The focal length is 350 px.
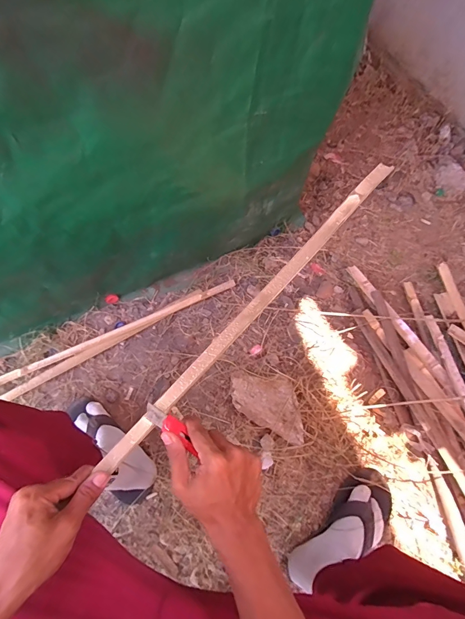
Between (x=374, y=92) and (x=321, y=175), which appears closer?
(x=321, y=175)

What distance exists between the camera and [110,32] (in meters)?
0.387

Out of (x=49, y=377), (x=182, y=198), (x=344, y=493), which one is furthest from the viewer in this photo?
(x=49, y=377)

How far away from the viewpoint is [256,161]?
0.664 meters

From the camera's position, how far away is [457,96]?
1.270 m

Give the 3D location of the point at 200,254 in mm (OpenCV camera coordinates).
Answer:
(-83, -144, 918)

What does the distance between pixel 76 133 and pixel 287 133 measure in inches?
14.41

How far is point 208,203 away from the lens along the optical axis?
0.700 m

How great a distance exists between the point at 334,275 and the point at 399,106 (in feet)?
2.620

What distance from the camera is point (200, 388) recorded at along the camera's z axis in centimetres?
85.5

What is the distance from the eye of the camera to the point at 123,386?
34.44 inches

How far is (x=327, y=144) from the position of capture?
4.276 ft

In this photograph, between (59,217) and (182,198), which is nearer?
(59,217)

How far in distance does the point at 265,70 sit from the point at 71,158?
307 millimetres

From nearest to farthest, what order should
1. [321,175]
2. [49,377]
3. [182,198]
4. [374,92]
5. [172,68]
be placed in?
1. [172,68]
2. [182,198]
3. [49,377]
4. [321,175]
5. [374,92]

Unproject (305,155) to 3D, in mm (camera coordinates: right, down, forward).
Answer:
(157, -331, 755)

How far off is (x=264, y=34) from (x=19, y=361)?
2.751 ft

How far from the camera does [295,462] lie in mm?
785

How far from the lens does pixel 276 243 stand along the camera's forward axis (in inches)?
40.92

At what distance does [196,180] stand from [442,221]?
34.77 inches

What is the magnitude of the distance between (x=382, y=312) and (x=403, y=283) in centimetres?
15.9

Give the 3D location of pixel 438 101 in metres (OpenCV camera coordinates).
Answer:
(0.756, -0.767, 1.296)

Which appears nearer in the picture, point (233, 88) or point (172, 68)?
point (172, 68)
